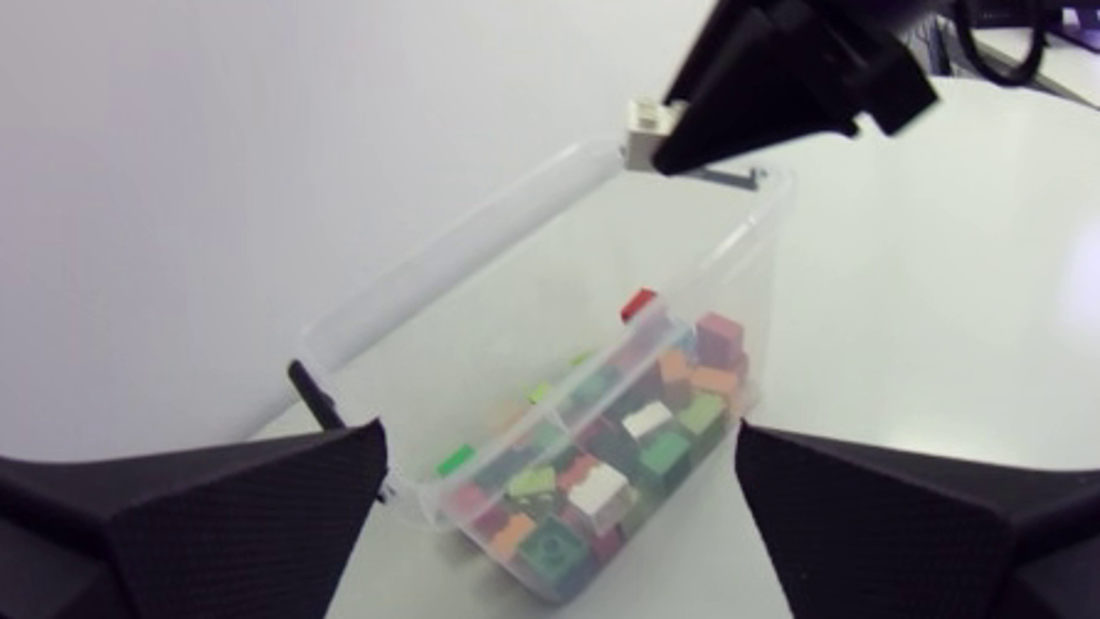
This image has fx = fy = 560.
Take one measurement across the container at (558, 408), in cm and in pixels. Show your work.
True size ≈ 24.1 cm
Opposite edges: (488, 199), (689, 484)
Apparent size = sqrt((689 - 488)^2 + (484 - 199)^2) = 349 px
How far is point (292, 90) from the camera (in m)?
0.484
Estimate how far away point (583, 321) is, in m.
0.457
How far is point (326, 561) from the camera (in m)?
0.077
